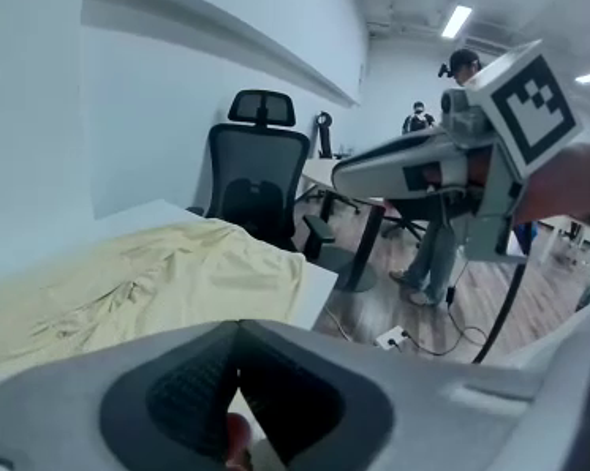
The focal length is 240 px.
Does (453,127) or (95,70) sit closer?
(453,127)

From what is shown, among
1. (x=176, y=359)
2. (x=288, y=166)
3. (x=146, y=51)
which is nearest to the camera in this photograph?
(x=176, y=359)

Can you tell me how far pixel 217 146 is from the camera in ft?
3.703

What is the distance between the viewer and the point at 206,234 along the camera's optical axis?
544mm

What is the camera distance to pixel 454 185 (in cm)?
15.9

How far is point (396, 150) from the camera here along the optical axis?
0.601ft

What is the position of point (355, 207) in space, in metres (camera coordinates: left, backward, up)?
(-0.803, -3.201, 0.357)

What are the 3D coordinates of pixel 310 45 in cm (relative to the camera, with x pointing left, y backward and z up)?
(-19.3, -154.1, 146.2)

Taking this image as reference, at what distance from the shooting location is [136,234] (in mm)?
481

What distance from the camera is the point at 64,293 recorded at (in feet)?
0.937

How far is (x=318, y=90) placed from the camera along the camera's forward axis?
2468mm

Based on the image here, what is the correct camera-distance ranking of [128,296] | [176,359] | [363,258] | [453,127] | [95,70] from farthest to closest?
[363,258]
[95,70]
[128,296]
[453,127]
[176,359]

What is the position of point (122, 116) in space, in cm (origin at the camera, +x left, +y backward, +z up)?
(58.6, -62.0, 41.3)

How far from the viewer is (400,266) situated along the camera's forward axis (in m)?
2.177

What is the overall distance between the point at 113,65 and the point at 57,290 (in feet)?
2.349

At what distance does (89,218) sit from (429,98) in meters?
5.139

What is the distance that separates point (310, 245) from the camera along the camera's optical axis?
110.9 cm

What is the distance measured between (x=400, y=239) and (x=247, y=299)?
2588 mm

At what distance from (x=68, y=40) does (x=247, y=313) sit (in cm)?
69.4

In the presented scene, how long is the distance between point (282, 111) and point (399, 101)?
399.6cm

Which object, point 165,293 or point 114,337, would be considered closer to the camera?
point 114,337

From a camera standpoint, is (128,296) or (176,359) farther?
(128,296)

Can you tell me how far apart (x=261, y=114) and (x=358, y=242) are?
65.11 inches
